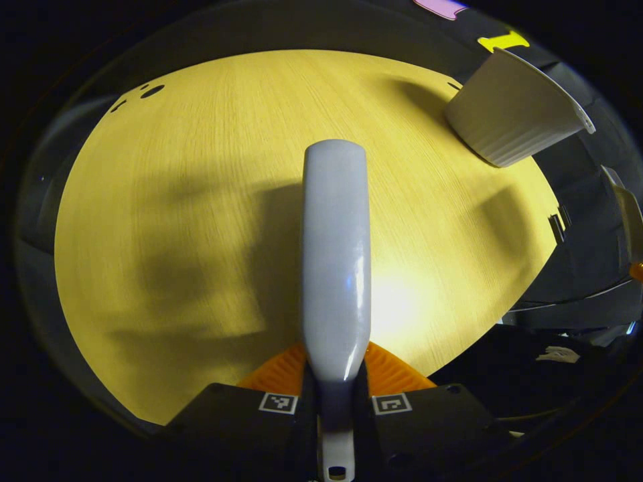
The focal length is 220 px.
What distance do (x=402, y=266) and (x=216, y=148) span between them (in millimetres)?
235

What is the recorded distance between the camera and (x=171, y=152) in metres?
0.18

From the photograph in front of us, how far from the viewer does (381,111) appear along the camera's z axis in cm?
24.8

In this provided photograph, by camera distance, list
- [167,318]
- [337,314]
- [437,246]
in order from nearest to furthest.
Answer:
1. [337,314]
2. [167,318]
3. [437,246]

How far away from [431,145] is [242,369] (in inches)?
14.72

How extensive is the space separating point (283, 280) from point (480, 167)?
1.154 feet

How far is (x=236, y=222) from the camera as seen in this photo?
176mm

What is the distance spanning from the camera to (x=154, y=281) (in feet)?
0.49

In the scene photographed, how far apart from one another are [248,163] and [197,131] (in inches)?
3.78

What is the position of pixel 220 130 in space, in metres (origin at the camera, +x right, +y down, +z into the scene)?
(-0.117, -0.141, 0.194)

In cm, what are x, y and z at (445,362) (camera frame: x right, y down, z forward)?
(13.9, 15.9, 17.8)

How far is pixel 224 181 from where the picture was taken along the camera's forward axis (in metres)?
0.18

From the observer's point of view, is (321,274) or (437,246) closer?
(321,274)

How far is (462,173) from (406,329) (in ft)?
0.82

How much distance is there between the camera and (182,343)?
0.14 meters

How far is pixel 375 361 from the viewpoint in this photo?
0.10 metres

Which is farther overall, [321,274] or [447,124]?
[447,124]

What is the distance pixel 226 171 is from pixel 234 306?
0.14 metres

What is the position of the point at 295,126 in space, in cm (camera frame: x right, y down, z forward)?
(-3.2, -14.8, 21.2)

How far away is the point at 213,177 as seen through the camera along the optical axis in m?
0.18

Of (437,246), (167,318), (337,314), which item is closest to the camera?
(337,314)

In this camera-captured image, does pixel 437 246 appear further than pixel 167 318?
Yes

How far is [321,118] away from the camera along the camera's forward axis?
222 mm
